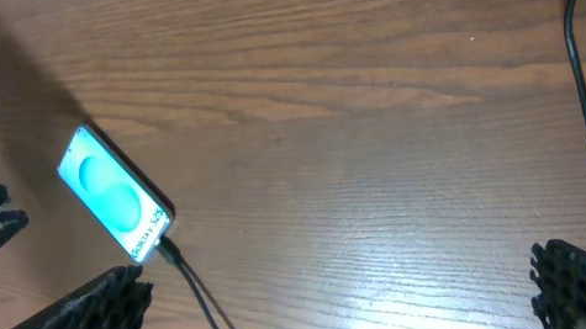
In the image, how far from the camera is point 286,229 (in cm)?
34.2

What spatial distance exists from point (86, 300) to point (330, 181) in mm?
250

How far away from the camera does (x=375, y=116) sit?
30.0cm

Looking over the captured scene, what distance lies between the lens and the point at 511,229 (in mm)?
267

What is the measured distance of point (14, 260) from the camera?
19.68 inches

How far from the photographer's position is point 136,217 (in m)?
0.400

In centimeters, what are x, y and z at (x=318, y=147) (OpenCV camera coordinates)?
(2.1, -1.4, 32.2)

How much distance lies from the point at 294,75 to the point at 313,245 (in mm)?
140

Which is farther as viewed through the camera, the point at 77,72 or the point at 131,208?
the point at 77,72

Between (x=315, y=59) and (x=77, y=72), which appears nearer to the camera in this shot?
(x=315, y=59)

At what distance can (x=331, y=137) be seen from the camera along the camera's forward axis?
1.038 ft

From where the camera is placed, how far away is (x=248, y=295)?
1.196 feet

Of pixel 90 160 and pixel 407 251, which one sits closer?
pixel 407 251

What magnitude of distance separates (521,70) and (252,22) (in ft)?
0.698

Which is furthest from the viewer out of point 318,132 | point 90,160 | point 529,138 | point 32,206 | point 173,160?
point 32,206

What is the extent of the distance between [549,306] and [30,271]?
1.793ft

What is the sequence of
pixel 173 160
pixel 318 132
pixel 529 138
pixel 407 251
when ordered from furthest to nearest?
pixel 173 160 > pixel 318 132 > pixel 407 251 > pixel 529 138

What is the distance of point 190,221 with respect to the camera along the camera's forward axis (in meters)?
0.384

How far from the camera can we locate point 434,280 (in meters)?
0.293

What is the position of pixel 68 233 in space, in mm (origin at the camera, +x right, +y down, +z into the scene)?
(-243, 74, 457)

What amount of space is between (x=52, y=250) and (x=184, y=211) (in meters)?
0.193

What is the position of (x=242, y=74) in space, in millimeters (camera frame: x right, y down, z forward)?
(-43, -78, 345)

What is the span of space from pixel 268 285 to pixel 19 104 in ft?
1.175
